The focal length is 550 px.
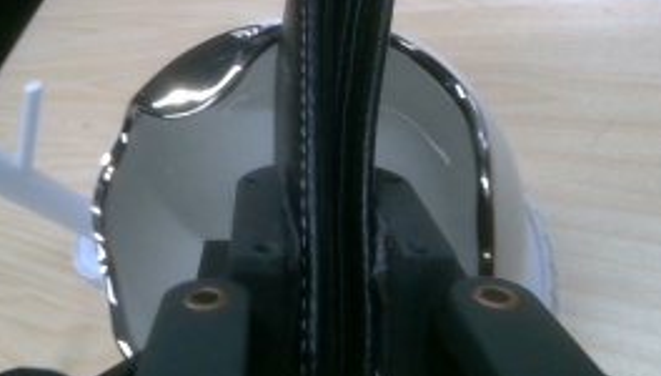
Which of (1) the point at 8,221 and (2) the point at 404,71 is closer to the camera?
(2) the point at 404,71

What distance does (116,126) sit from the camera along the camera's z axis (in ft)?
1.219

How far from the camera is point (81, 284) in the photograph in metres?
0.315

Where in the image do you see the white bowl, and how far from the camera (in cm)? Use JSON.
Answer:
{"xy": [169, 174], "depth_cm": 19.1}

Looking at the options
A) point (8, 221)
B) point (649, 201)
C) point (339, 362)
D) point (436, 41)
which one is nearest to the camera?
point (339, 362)

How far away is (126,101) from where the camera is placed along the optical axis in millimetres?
380

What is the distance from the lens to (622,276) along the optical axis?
0.202m

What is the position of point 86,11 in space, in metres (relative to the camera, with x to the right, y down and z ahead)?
(-0.222, -0.161, 0.468)

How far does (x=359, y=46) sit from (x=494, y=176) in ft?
0.228

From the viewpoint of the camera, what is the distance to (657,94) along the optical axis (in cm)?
22.6

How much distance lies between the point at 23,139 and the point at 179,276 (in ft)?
0.344

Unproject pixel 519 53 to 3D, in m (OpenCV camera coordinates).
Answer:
(0.086, -0.062, 0.259)

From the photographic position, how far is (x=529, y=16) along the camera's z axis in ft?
0.875

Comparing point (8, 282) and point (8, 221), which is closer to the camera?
point (8, 282)

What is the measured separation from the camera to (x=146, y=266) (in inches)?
7.32

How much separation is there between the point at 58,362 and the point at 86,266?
0.183 ft

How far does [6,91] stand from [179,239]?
0.369 m

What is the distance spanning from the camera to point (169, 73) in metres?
0.161

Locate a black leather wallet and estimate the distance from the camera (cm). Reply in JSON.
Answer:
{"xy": [339, 61], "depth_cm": 8.5}
